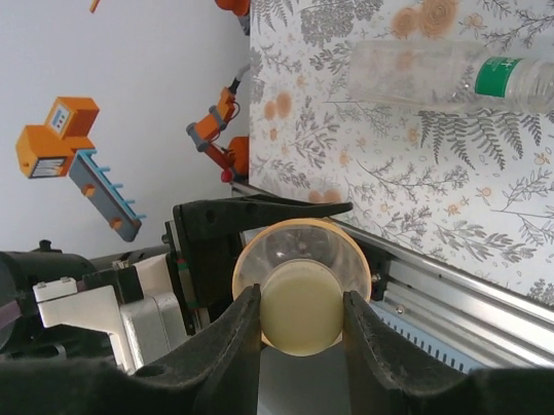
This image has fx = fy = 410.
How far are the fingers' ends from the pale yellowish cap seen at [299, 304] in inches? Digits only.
0.2

